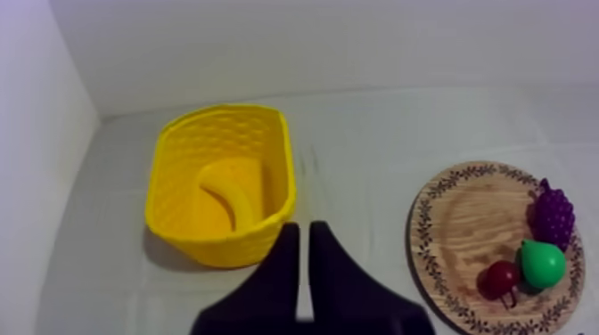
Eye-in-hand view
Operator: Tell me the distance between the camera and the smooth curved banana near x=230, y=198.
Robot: 52.7 cm
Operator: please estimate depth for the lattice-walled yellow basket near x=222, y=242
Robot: 37.3 cm
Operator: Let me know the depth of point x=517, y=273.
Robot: 38.8 cm
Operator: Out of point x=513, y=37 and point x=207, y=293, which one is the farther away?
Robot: point x=513, y=37
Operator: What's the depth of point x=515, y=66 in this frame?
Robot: 67.7 cm
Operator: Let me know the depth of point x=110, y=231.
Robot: 49.8 cm
